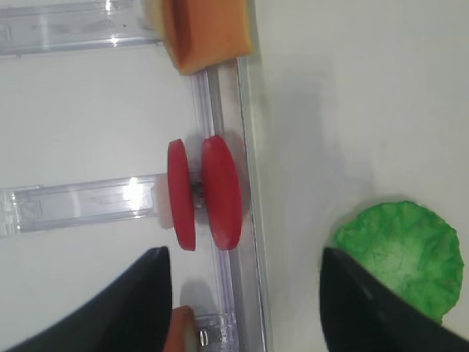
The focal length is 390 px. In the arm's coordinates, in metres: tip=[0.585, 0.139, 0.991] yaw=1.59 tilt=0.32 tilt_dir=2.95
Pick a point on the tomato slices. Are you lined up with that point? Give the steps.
Tomato slices: at (207, 194)
Going straight down, the gripper lands at: (230, 205)
Error right in the picture ≈ -0.014 m
Error up in the picture ≈ 0.002 m
Picture right, in the arm's axes = (cos(yaw), sin(yaw)) = (cos(1.59), sin(1.59)) = (-0.019, 1.000)
Picture up, in the arm's axes = (-sin(yaw), cos(yaw)) = (-1.000, -0.019)
Move = error right × picture right + error up × picture up = -0.014 × (-0.019, 1.000) + 0.002 × (-1.000, -0.019) = (-0.002, -0.014) m
Goal = tip + move = (0.585, 0.139) + (-0.002, -0.014) = (0.583, 0.125) m
Distance to move = √((-0.002)² + (-0.014)²) = 0.014 m
Lined up (within 0.02 m)? 0.014 < 0.02, so yes
